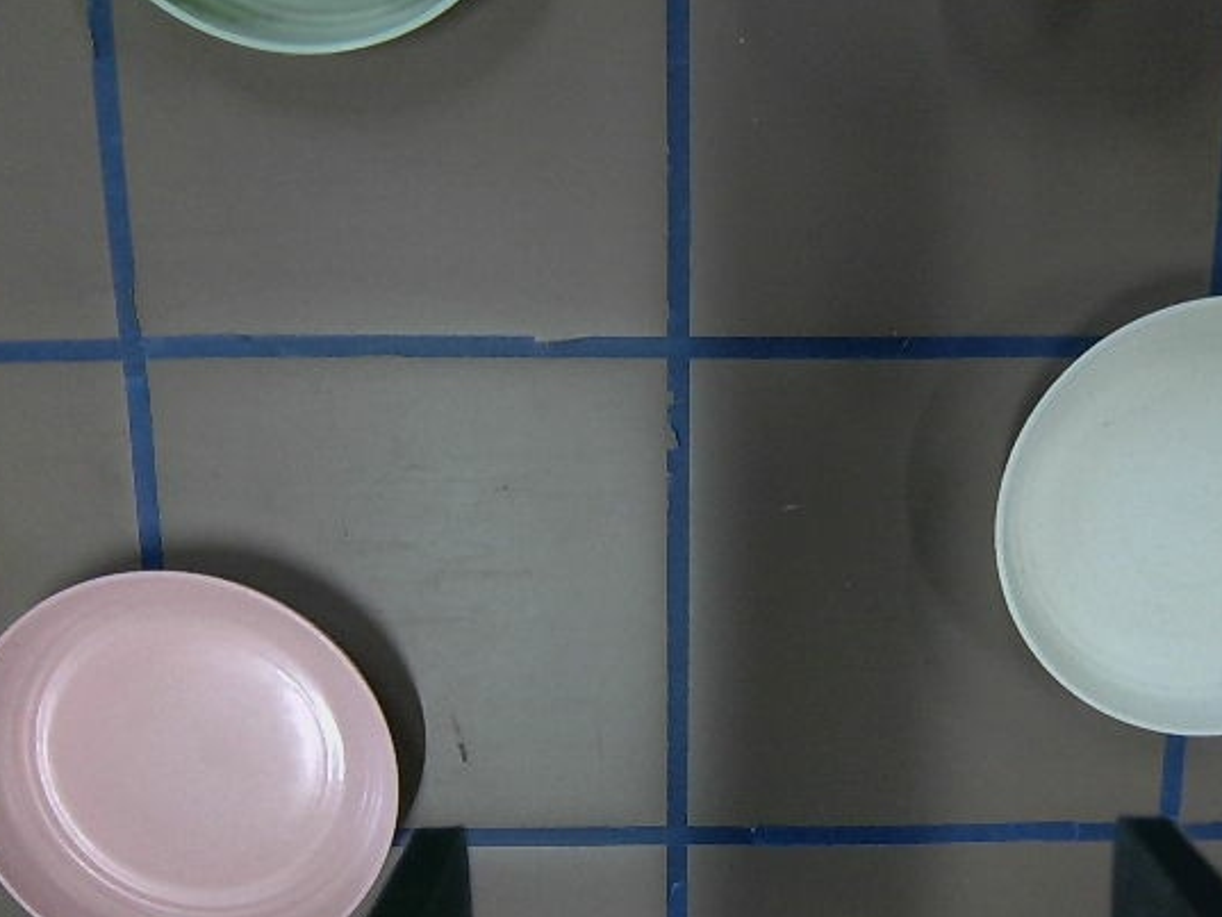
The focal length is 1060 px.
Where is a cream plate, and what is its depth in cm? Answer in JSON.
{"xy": [1209, 519], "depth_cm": 48.7}
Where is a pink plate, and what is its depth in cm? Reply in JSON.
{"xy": [183, 770], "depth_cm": 50.6}
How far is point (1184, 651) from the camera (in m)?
0.50
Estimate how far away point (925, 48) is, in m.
0.45
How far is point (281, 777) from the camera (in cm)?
50.7
